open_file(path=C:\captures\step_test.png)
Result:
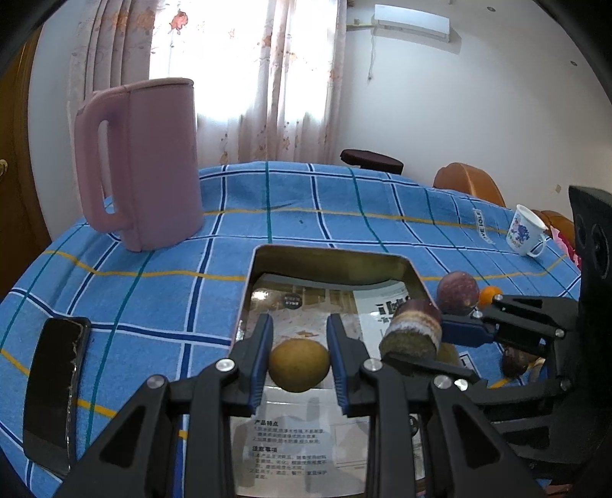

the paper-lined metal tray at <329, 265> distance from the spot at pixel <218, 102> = 113 cm
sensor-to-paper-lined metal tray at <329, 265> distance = 22 cm
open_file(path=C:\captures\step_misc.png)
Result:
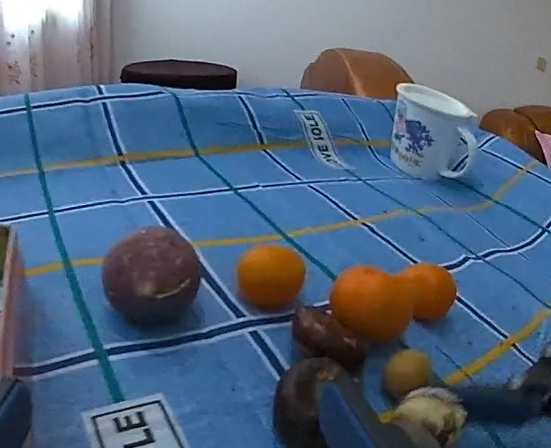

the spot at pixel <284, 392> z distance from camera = 16 cm
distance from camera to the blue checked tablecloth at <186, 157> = 41 cm
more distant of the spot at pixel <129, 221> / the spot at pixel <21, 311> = The spot at pixel <129, 221>
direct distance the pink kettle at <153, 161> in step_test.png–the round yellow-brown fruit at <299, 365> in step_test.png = 26 cm
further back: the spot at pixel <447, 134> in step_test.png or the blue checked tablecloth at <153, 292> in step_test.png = The spot at pixel <447, 134> in step_test.png
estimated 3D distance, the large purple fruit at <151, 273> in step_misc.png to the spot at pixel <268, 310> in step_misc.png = 8 cm
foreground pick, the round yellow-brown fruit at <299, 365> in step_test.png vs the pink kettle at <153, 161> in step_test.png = The round yellow-brown fruit
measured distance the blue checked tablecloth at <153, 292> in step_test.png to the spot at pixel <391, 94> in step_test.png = 268 cm
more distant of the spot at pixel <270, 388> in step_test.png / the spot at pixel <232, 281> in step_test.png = The spot at pixel <232, 281> in step_test.png
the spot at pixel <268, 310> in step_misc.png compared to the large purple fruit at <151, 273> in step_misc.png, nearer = The large purple fruit at <151, 273> in step_misc.png
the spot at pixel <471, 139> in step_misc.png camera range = 46 cm
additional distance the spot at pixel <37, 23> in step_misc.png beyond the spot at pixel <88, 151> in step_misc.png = 114 cm
